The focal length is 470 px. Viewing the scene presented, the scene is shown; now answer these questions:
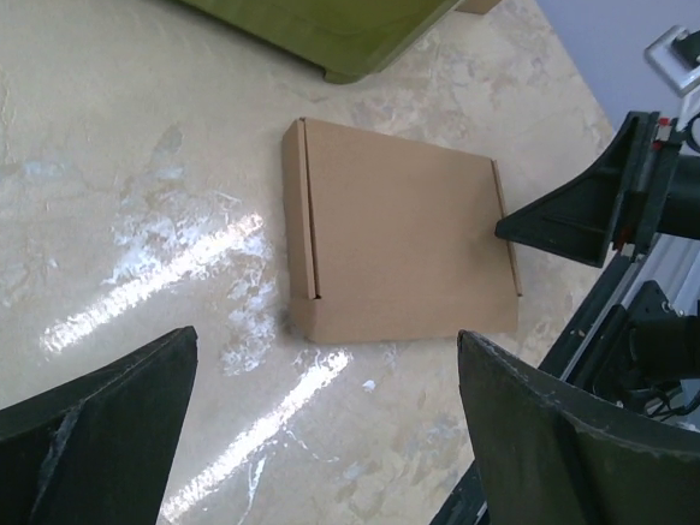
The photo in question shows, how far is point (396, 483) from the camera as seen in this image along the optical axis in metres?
0.337

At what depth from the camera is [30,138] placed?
0.273 metres

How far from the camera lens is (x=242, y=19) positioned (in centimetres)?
33.1

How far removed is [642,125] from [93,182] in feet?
1.109

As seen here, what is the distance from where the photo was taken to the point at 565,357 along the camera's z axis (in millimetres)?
464

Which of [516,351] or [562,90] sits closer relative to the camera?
[516,351]

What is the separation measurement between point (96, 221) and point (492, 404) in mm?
258

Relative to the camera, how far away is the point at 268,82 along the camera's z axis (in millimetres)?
367

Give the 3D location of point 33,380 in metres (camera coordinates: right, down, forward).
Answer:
(-0.167, 0.062, 0.245)

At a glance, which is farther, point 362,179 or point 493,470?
point 362,179

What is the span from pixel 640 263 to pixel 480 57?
32.3 centimetres

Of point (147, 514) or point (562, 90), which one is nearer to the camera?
point (147, 514)

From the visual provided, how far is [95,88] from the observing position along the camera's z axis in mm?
299

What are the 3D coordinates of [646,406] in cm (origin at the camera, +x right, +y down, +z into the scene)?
(31.0, 15.1, 48.5)

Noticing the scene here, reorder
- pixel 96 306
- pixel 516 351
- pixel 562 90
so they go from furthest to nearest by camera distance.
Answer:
pixel 562 90
pixel 516 351
pixel 96 306

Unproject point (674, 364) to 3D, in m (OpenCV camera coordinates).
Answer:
(0.321, 0.101, 0.459)

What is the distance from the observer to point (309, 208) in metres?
0.319

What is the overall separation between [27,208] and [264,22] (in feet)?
0.648

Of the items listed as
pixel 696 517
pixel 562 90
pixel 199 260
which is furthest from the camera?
pixel 562 90

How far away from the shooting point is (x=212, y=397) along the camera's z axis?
289 millimetres

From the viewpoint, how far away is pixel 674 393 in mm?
500

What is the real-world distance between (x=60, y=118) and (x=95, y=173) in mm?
39

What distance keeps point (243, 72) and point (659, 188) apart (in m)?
0.303
